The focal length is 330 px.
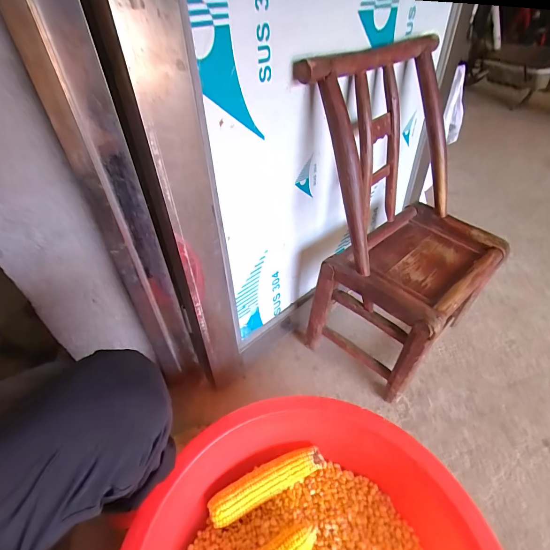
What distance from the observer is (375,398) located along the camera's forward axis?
765mm

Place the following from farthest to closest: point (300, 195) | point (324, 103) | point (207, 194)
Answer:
1. point (300, 195)
2. point (324, 103)
3. point (207, 194)

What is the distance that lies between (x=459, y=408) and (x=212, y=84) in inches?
33.10

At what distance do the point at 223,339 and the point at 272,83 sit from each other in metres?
0.492

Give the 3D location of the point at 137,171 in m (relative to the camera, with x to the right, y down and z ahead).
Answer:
(-0.197, -0.149, 0.468)

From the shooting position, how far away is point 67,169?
463 millimetres

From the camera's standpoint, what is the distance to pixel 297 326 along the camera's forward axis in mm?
916

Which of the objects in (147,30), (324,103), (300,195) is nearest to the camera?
(147,30)

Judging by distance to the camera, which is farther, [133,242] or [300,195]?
[300,195]

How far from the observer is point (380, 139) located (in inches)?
26.05

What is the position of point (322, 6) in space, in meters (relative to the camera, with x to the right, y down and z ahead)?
(0.065, -0.367, 0.447)

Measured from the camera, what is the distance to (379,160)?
2.290 ft

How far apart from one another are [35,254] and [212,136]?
0.358 m

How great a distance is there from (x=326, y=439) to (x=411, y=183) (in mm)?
819

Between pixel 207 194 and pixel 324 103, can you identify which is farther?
pixel 324 103

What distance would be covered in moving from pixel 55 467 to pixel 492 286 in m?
1.137

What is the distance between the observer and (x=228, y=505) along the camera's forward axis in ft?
1.823

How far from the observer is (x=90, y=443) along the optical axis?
0.274 m

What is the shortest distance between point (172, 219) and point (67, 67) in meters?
0.206

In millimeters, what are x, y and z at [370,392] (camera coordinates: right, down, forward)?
(228, 280, 779)

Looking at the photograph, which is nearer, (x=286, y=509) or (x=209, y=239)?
(x=209, y=239)

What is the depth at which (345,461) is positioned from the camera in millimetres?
636

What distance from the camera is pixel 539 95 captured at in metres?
2.105
